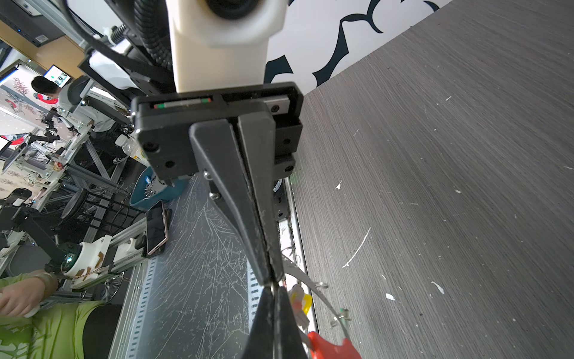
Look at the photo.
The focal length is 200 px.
**Question:** the spot at pixel [201, 278] further from lens than the spot at pixel [92, 273]
A: Yes
B: No
**Answer:** B

**Question:** Find the depth of the spot at pixel [430, 68].
A: 1147 millimetres
B: 417 millimetres
C: 584 millimetres
D: 819 millimetres
**Answer:** B

**Question:** Need depth of the spot at pixel [491, 252] from the camera.
A: 253 millimetres
B: 476 millimetres
C: 135 millimetres
**Answer:** A

**Question:** Depth estimate for the spot at pixel [94, 318], please.
A: 1814 millimetres
B: 664 millimetres
C: 1098 millimetres
D: 402 millimetres
**Answer:** B

**Question:** Of the spot at pixel [154, 190] and the spot at pixel [280, 348], which is a longer way from the camera?
A: the spot at pixel [280, 348]
B: the spot at pixel [154, 190]
**Answer:** B

